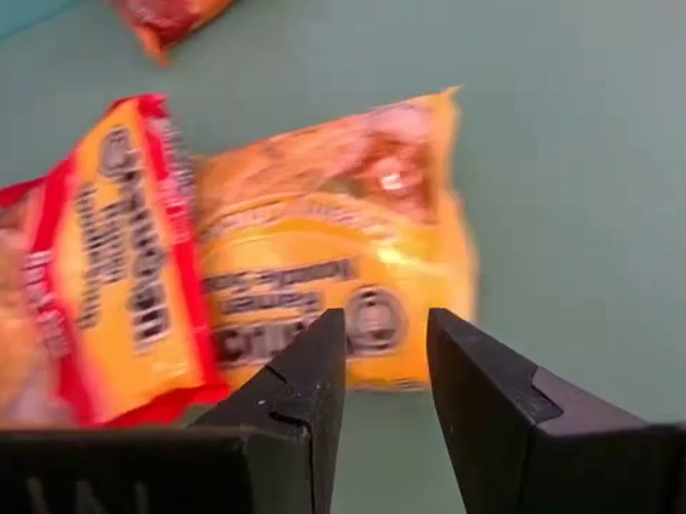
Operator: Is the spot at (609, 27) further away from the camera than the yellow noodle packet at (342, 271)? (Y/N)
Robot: Y.
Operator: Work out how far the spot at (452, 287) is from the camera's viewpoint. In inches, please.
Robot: 6 in.
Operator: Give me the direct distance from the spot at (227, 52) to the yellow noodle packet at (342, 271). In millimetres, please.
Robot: 185 mm.
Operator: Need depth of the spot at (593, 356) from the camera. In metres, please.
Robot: 0.17 m.
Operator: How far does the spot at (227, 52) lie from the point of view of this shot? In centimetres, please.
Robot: 28 cm.
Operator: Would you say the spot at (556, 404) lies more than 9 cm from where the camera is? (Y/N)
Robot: N.
